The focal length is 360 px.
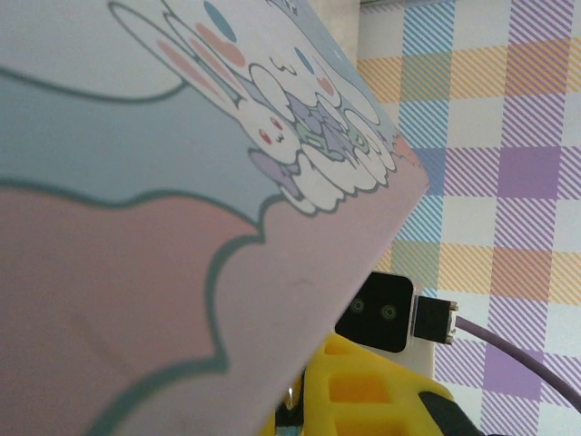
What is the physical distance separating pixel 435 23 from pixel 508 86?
178 mm

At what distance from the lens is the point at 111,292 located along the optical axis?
0.040m

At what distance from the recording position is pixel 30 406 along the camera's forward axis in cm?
3.2

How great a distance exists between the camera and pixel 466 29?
63.6cm

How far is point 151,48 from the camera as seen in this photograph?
60 mm

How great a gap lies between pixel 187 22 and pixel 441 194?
2.183 feet

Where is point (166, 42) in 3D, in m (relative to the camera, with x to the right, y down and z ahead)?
(-0.021, -0.032, 0.063)

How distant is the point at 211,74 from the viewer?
0.225 ft

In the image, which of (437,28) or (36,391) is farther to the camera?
(437,28)

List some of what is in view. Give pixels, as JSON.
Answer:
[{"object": "purple cable", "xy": [517, 351]}]

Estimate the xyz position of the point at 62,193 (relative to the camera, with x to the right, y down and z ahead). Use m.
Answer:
(-0.026, -0.003, 0.041)

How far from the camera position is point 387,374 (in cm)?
6.9

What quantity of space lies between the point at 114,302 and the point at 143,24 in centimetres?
4.8

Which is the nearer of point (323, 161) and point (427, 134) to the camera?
point (323, 161)

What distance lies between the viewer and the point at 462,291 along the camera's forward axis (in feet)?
2.137

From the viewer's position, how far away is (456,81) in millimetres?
645

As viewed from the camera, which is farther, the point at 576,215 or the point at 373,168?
the point at 576,215

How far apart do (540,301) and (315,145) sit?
69.6cm
